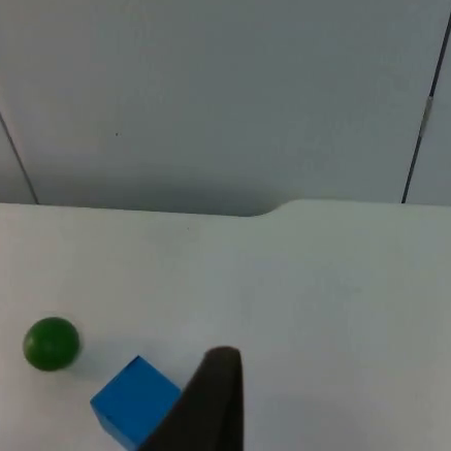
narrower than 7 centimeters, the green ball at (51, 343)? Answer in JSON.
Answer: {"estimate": true}
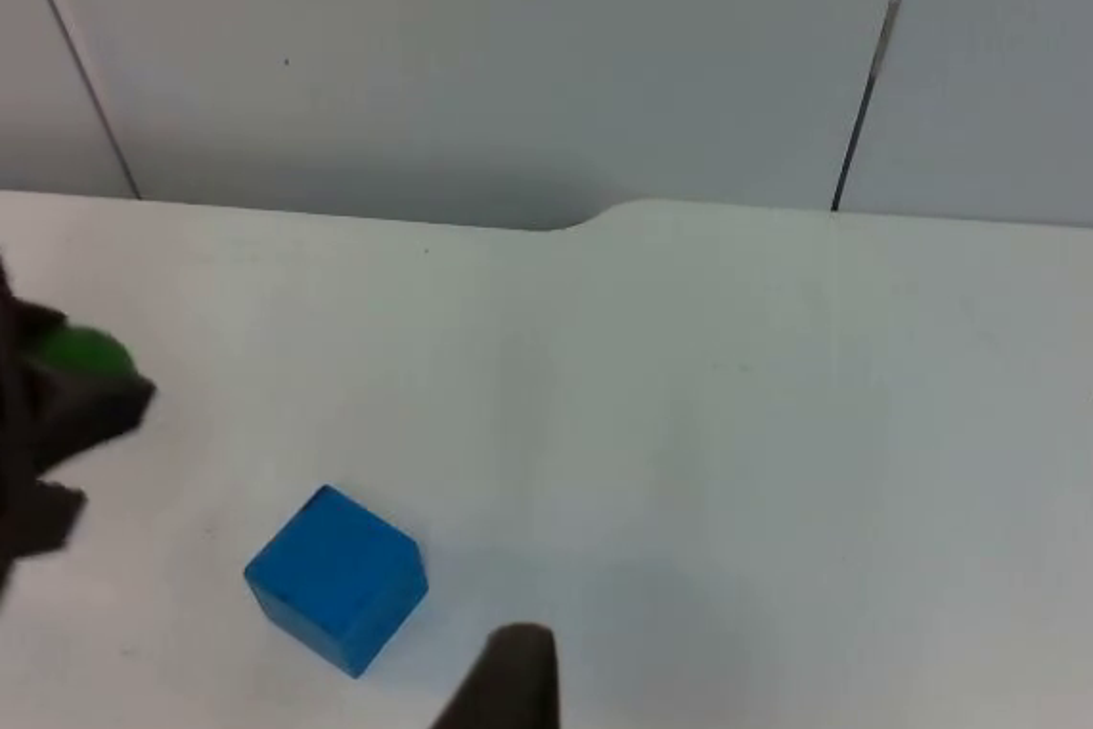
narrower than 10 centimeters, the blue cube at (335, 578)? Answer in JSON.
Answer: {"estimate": true}
